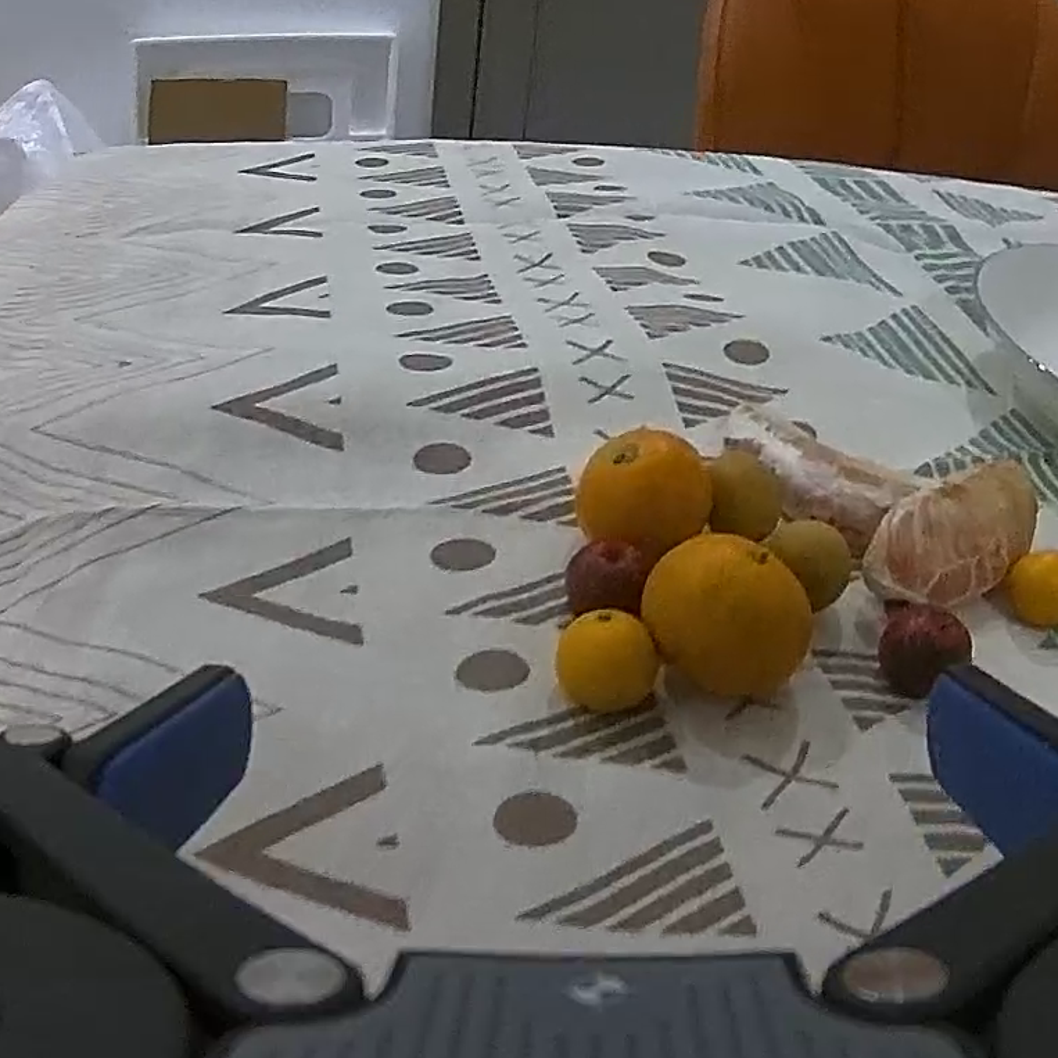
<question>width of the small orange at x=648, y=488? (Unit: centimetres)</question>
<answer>The small orange at x=648, y=488: about 3.7 cm.</answer>
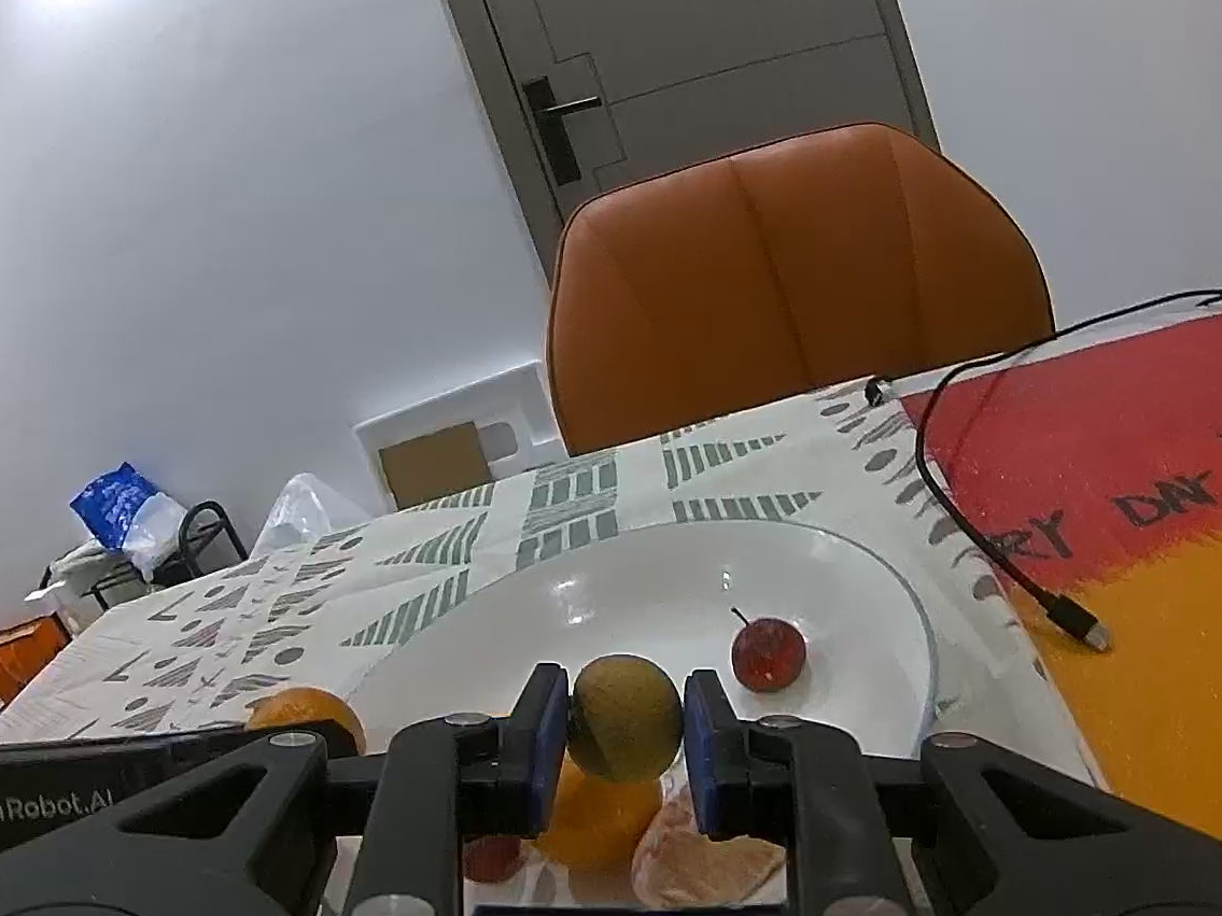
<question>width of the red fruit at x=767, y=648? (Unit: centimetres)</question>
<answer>The red fruit at x=767, y=648: about 2.5 cm.</answer>
